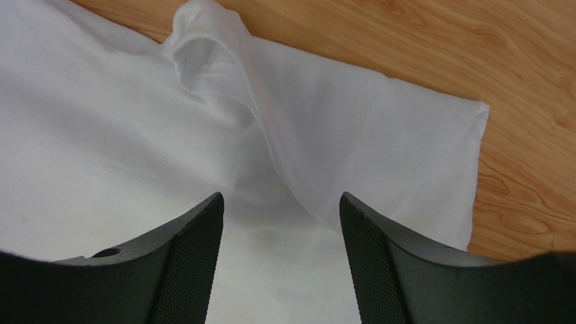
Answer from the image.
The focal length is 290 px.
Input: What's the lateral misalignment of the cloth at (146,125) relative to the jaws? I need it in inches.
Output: left by 2.9 inches
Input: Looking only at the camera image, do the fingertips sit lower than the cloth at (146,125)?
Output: yes
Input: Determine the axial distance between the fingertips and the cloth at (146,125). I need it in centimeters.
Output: 3.1 centimeters
